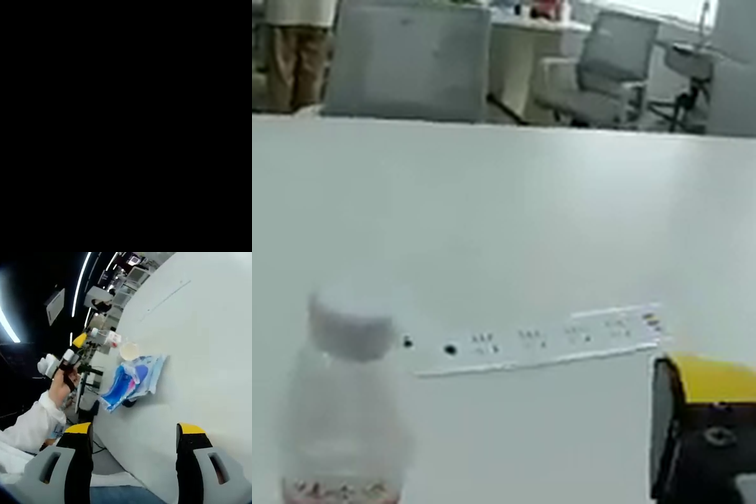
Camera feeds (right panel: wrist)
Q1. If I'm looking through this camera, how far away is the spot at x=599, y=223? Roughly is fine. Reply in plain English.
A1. The spot at x=599, y=223 sits 66 centimeters from the camera.

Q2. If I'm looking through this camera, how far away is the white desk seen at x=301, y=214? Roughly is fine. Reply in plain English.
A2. The white desk seen at x=301, y=214 sits 54 centimeters from the camera.

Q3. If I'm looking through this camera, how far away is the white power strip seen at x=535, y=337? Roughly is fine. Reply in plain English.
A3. The white power strip seen at x=535, y=337 sits 45 centimeters from the camera.

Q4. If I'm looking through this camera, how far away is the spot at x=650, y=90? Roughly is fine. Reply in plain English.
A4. The spot at x=650, y=90 sits 310 centimeters from the camera.

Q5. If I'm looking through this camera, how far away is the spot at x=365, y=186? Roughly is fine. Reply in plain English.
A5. The spot at x=365, y=186 sits 64 centimeters from the camera.

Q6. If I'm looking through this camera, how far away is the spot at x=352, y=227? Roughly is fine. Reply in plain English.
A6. The spot at x=352, y=227 sits 54 centimeters from the camera.

